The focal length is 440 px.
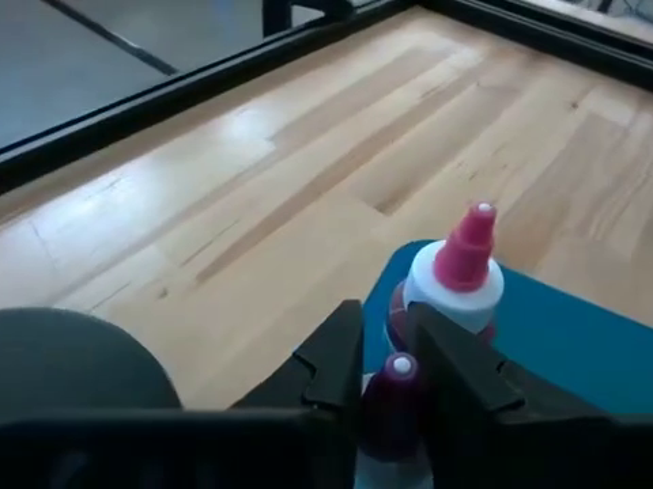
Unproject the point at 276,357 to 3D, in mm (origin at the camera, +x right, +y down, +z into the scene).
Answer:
(-23, 54, 211)

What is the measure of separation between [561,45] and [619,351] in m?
0.428

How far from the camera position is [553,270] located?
259 millimetres

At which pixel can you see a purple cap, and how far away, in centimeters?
[395, 382], 8.6 centimeters

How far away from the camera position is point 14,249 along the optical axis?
0.245 metres

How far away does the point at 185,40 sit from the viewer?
96.24 inches

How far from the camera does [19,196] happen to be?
273mm

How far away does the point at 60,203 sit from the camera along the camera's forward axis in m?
0.273

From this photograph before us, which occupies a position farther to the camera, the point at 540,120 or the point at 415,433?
the point at 540,120

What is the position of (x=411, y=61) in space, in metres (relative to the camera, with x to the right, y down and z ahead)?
(0.085, -0.183, 0.437)

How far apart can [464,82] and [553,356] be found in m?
0.322

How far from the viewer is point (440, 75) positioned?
0.423 m

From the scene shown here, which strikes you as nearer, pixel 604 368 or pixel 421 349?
pixel 421 349

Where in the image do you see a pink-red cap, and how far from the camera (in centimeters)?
(463, 265), 11.5 centimeters

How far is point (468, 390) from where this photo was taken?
0.066 meters

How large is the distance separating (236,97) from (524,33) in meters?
0.341

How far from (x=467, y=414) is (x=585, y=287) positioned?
0.226 m

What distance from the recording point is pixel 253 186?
294 mm

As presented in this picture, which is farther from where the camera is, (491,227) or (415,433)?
(491,227)
